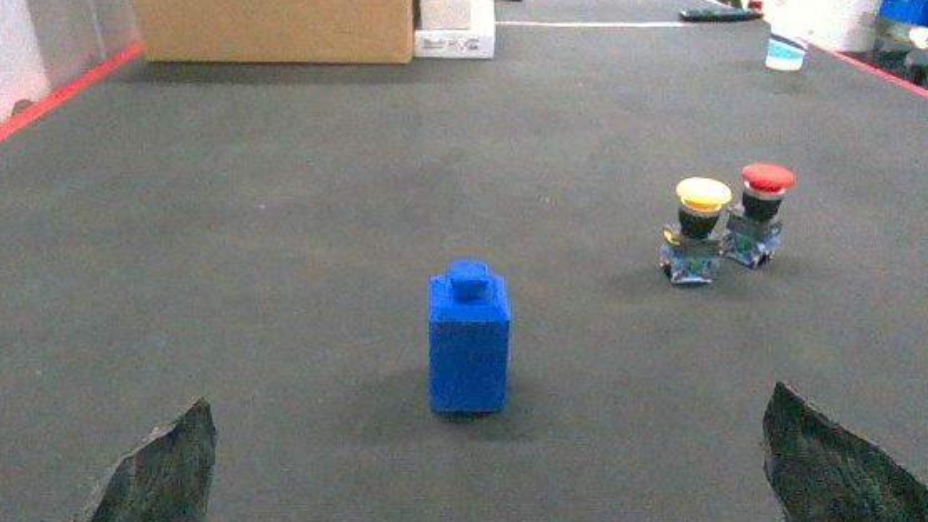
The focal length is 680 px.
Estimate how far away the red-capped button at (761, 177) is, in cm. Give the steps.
Real span ≈ 4.1 cm
Edge pixels: (743, 177), (795, 177)
Span in the image = 795 − 743 = 52 px
Distance from the camera = focal length × real span ÷ span in the image = 680 × 4.1 ÷ 52 = 53.6 cm
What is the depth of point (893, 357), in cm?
45.7
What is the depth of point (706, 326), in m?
0.487
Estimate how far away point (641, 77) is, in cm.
107.9
